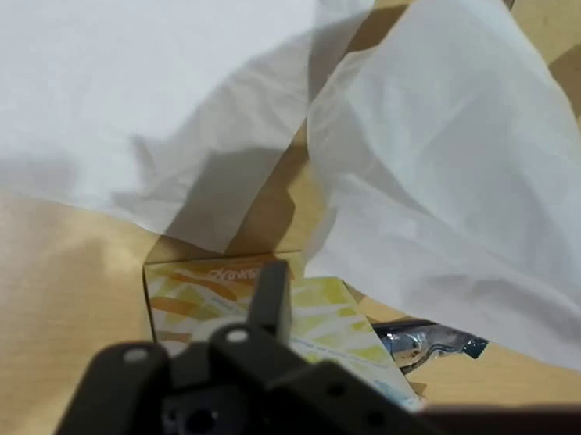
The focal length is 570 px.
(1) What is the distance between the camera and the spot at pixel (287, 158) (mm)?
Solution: 326 mm
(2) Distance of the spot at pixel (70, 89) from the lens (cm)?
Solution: 27.0 cm
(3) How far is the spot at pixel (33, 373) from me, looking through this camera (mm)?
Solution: 348 mm
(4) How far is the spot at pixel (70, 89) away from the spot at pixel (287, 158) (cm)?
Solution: 11.5 cm
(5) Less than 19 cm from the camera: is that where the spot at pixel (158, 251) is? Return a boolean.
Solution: false
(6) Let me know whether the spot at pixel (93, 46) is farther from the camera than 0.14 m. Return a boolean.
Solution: true
